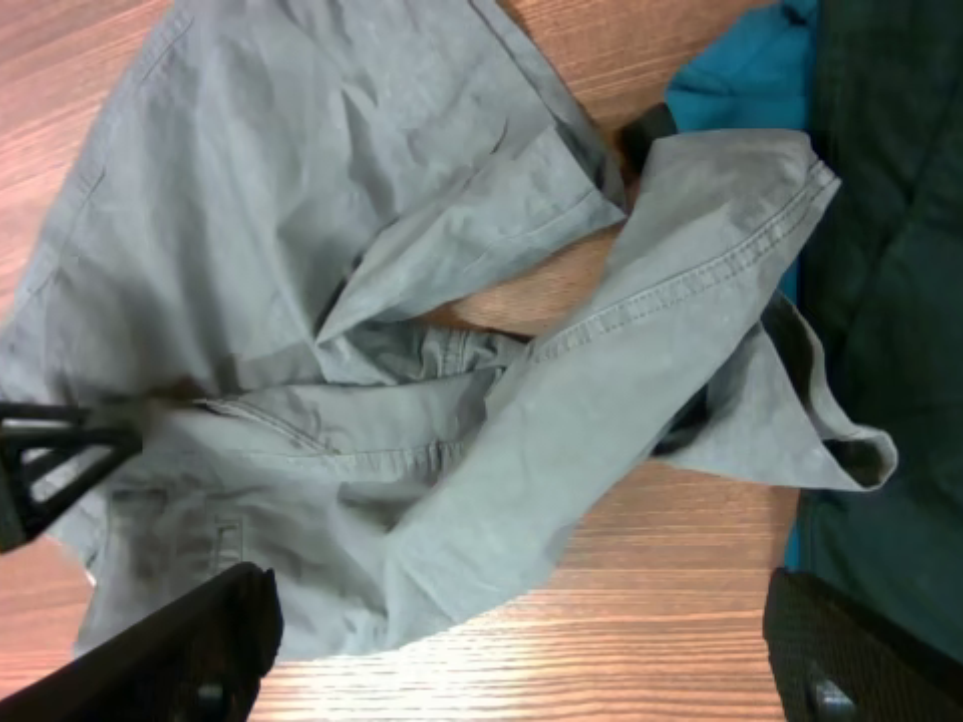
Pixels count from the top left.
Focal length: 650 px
Give a pixel on a blue garment, and its distance along the optical axis in centimeters.
(739, 91), 28.7 cm
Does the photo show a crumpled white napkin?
no
